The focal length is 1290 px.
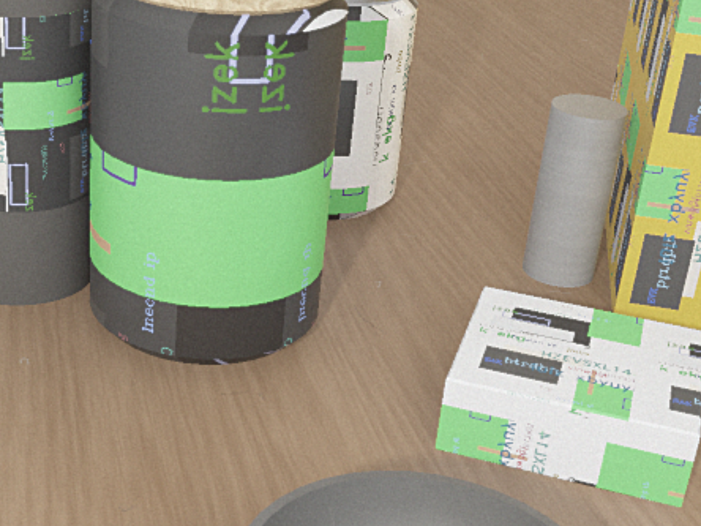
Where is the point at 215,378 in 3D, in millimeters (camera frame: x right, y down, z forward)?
(-49, 42, 465)

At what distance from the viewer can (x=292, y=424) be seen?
0.443 m

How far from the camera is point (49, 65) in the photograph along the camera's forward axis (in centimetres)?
46.1

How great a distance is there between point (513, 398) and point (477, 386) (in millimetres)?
12

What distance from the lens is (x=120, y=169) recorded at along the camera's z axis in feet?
1.454

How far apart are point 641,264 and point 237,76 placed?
19.6 cm

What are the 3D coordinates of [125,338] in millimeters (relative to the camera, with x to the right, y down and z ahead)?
(-83, 28, 470)

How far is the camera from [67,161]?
1.584ft

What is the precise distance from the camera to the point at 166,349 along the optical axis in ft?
1.522

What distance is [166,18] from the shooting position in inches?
16.31

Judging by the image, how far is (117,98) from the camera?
43.4 centimetres

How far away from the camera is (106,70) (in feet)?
1.426

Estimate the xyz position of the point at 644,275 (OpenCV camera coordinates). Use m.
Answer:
(0.118, 0.005, 0.527)

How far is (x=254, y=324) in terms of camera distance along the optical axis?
18.28 inches
